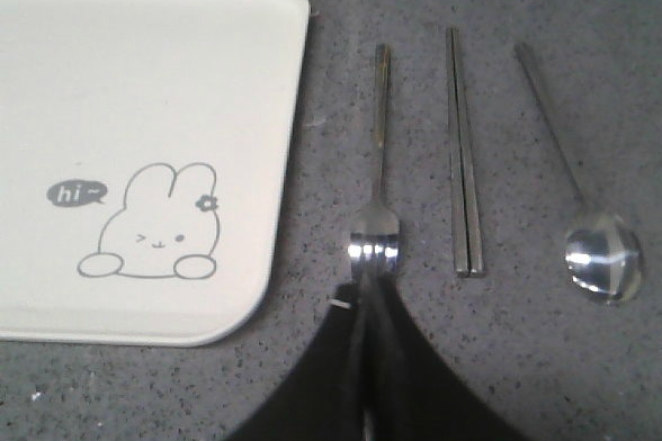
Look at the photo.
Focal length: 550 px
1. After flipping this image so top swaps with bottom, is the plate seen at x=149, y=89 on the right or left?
Left
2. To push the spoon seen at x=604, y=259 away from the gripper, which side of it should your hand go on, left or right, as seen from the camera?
Left
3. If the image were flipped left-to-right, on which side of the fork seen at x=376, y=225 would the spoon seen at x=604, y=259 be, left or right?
Left
